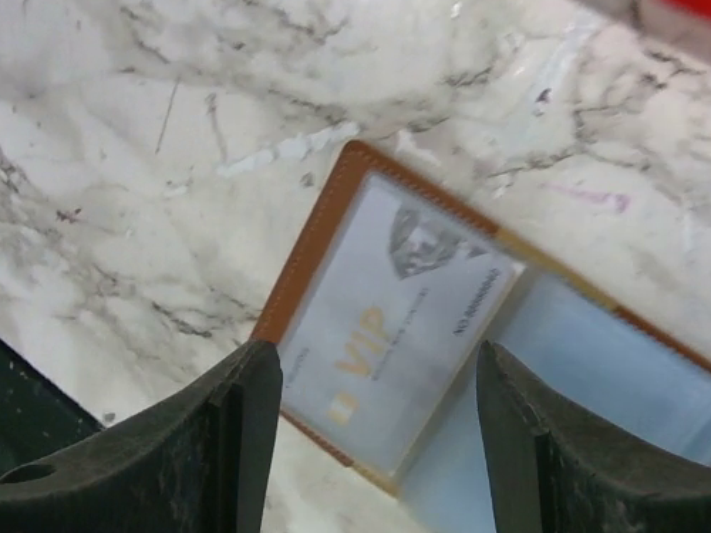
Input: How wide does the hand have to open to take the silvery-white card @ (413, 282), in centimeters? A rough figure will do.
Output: 6 cm.
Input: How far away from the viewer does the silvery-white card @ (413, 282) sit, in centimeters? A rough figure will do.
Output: 20 cm.
